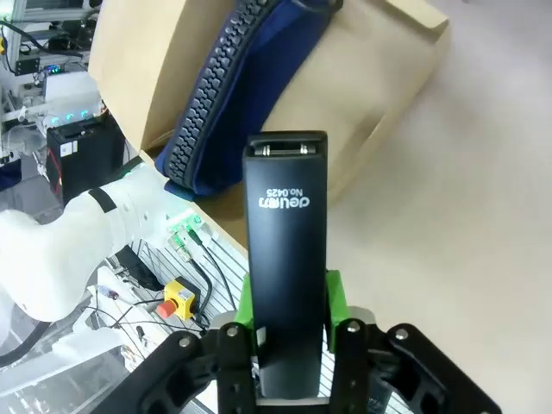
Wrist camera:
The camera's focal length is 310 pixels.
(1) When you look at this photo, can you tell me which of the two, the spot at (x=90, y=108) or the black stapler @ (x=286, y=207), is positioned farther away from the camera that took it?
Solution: spot at (x=90, y=108)
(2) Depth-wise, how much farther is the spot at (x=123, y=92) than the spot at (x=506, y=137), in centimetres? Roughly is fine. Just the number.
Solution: 9
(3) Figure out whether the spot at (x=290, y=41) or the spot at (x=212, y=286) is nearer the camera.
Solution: spot at (x=290, y=41)
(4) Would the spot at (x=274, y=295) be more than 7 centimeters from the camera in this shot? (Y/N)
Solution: Y
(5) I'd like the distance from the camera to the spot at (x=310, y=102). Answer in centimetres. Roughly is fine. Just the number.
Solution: 27
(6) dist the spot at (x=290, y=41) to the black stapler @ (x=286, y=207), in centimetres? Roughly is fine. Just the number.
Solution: 16
